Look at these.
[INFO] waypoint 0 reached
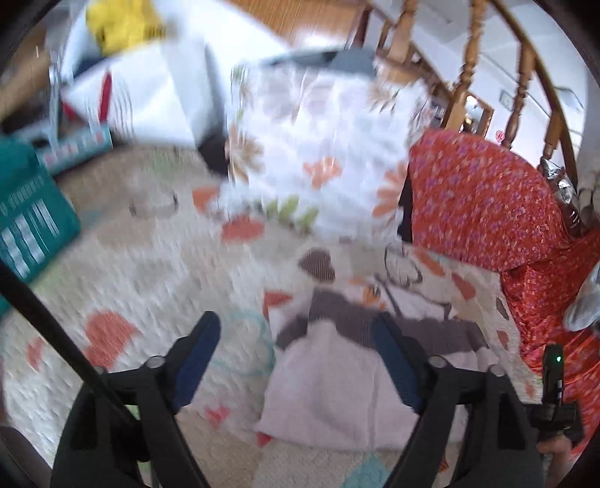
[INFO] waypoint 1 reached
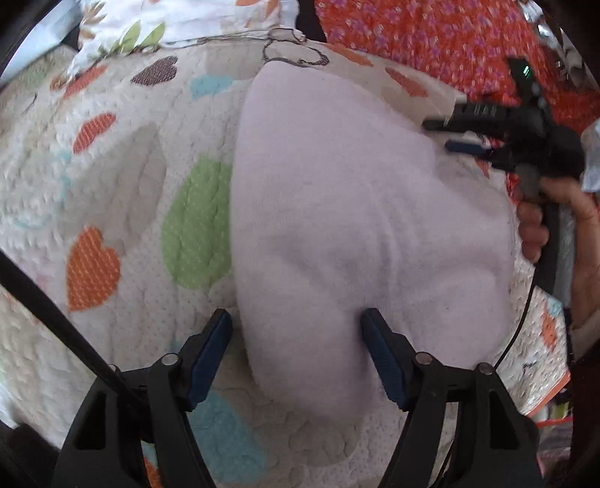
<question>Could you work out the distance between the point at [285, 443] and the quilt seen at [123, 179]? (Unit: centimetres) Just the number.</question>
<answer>21.7</answer>
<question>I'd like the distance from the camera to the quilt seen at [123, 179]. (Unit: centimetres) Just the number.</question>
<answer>13.8</answer>
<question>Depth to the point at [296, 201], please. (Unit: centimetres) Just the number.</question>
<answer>12.9</answer>
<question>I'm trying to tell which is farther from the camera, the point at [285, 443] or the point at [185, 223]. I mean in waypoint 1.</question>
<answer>point at [185, 223]</answer>
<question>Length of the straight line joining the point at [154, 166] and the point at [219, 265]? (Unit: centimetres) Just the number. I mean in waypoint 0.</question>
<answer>37.8</answer>
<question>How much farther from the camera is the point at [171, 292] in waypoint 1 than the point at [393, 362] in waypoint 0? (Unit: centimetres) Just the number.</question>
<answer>3.7</answer>
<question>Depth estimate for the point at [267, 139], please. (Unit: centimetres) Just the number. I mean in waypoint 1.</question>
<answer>14.3</answer>
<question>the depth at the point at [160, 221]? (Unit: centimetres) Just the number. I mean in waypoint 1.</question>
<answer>13.2</answer>
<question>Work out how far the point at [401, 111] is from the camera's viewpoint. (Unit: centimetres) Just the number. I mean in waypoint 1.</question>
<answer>24.3</answer>
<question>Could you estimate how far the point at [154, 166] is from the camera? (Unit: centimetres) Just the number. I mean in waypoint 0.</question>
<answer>49.0</answer>
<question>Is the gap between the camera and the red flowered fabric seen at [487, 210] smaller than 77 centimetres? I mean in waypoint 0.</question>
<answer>yes</answer>
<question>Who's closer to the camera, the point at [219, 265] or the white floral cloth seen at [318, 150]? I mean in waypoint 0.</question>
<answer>point at [219, 265]</answer>
